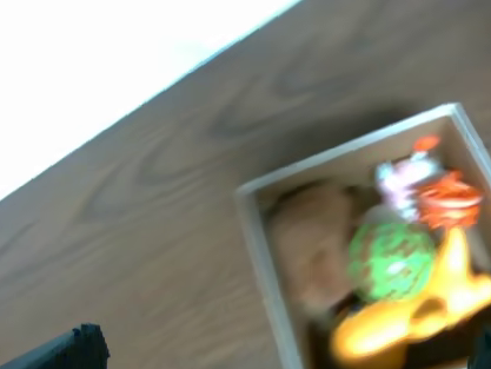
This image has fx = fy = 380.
Euclidean distance to the green ball-like toy near <393, 259> from fingertips ... 199 millimetres
the yellow-orange toy near <418, 318> approach depth from the fingertips ... 156 millimetres
fingertips to the brown toy near <306, 238> along approach axis ... 201 millimetres
the container near <349, 147> horizontal offset from tool tip ... Right 58 millimetres
TCP approach distance the container near <349, 147> ... 240 millimetres
L/R of the brown toy near <306, 238> w.r.t. gripper ... Right
